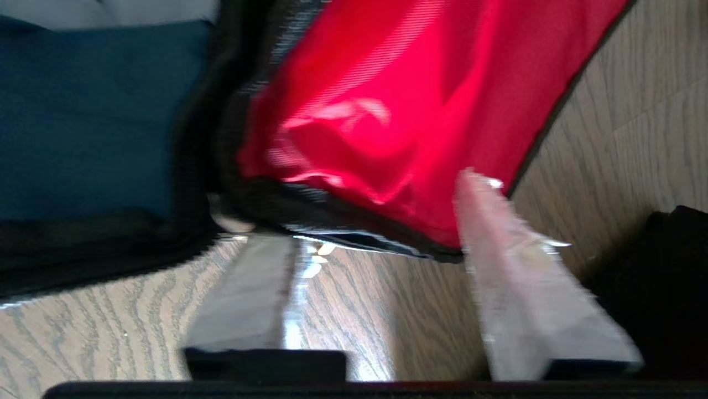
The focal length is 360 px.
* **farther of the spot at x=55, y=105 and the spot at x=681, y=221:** the spot at x=681, y=221
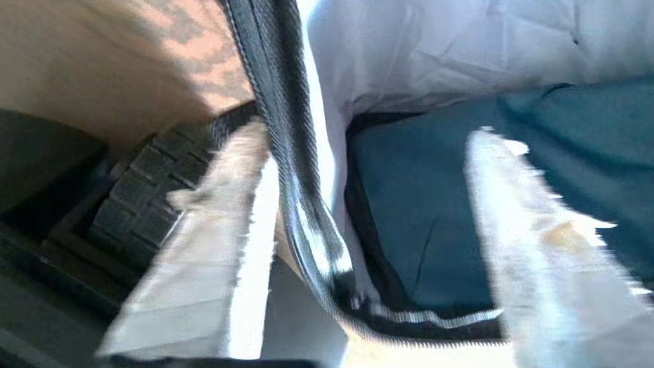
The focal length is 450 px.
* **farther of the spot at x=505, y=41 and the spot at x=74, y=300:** the spot at x=74, y=300
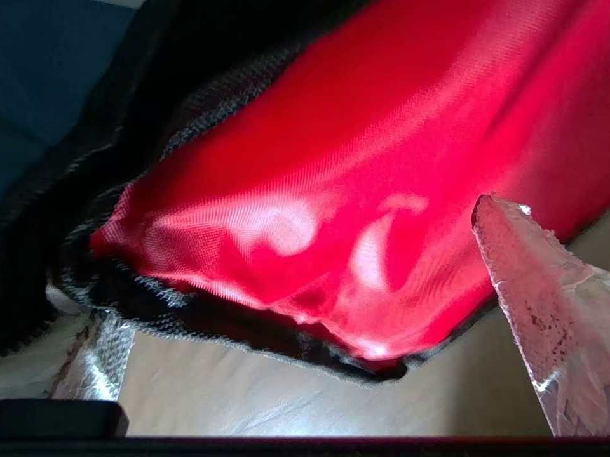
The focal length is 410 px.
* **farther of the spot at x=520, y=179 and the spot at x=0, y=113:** the spot at x=520, y=179
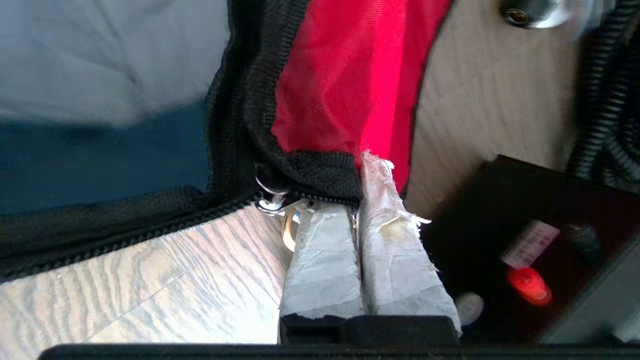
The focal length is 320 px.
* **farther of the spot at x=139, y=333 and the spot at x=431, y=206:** the spot at x=431, y=206
